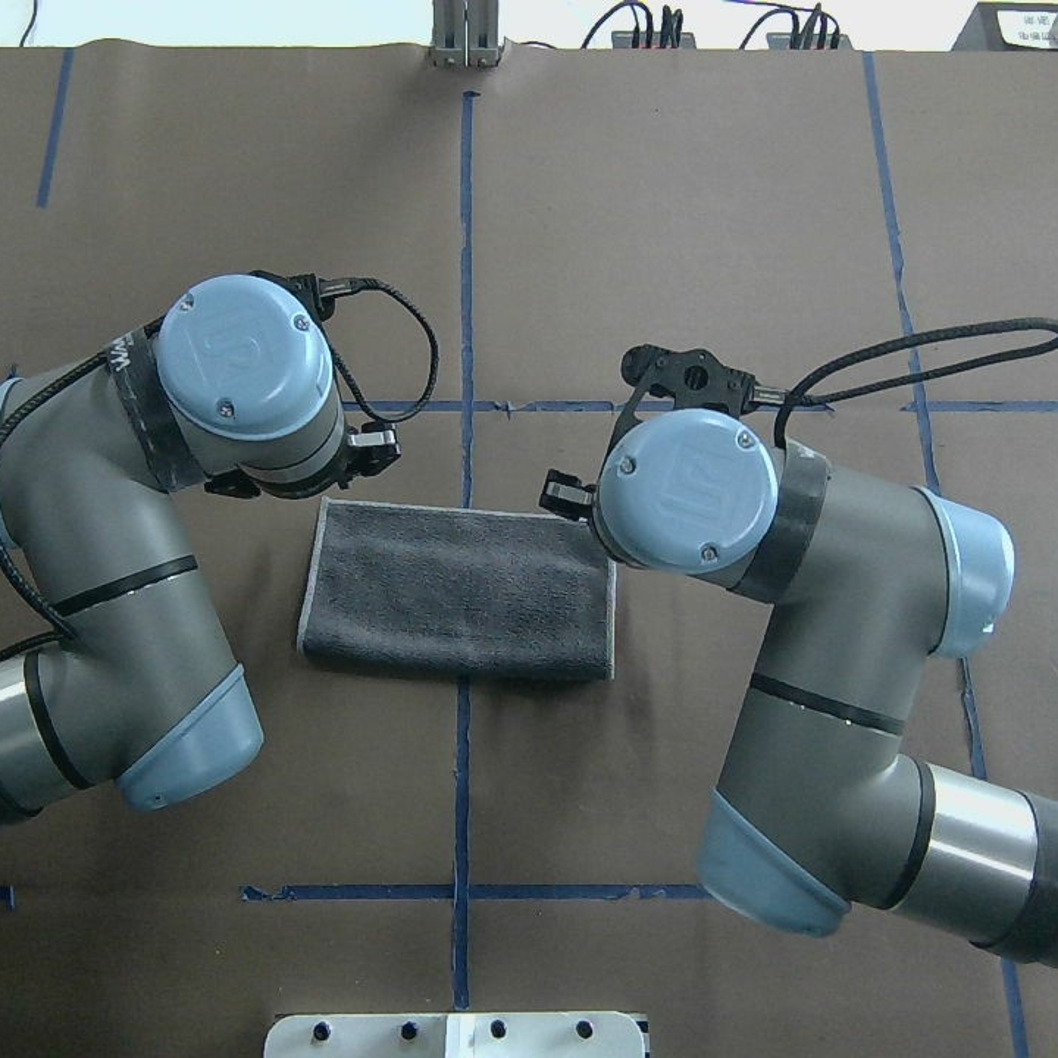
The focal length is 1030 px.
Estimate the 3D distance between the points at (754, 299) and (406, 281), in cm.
31.8
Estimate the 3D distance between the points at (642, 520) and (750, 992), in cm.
44.7
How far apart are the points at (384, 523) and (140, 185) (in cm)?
42.3
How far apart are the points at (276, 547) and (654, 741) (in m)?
0.343
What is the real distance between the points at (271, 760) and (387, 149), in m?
0.585
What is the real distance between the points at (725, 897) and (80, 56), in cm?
99.0
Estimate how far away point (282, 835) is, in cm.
76.6
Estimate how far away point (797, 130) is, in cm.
100.6
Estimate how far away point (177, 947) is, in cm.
73.8
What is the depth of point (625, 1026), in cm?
71.2
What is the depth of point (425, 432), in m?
0.888
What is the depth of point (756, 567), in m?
0.488
